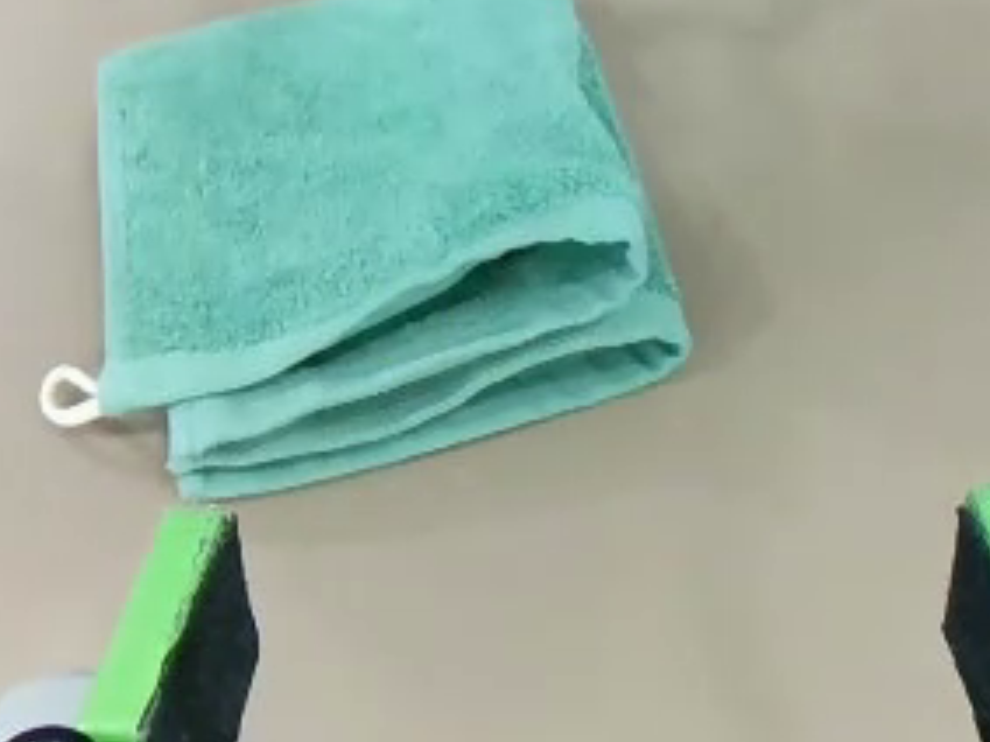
[INFO] camera depth of the green towel (cm): 39.7
[INFO] the green towel breadth (cm): 17.8
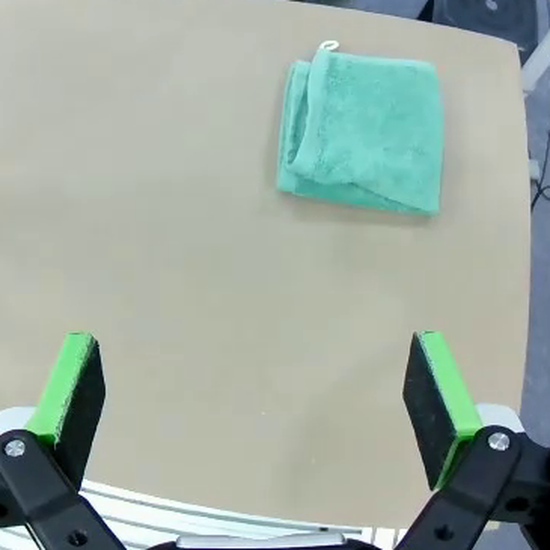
[INFO] camera depth of the mint green towel (cm): 56.6
[INFO] the mint green towel breadth (cm): 17.7
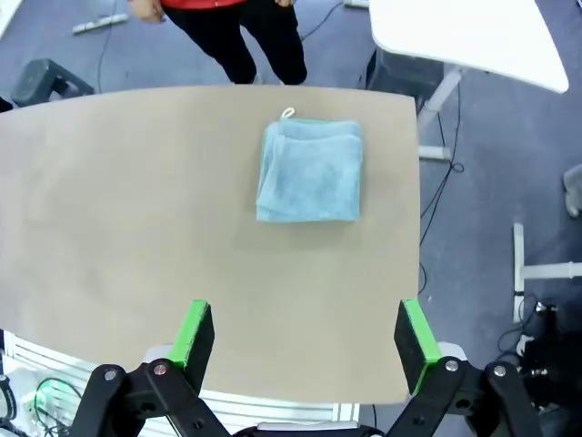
[INFO] camera depth of the blue towel (cm): 57.3
[INFO] the blue towel breadth (cm): 17.5
